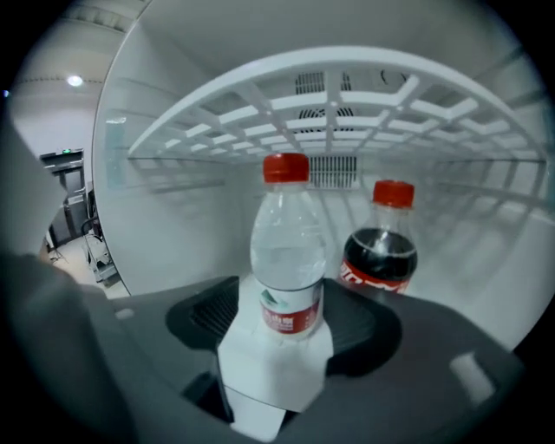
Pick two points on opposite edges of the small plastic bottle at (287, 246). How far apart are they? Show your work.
Physical size ≈ 5.4 cm
Edge pixels: (251, 246), (324, 246)
Size in the image = 324 - 251 = 73 px
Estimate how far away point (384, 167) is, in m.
0.154
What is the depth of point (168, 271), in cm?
13.2
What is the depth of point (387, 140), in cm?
8.4
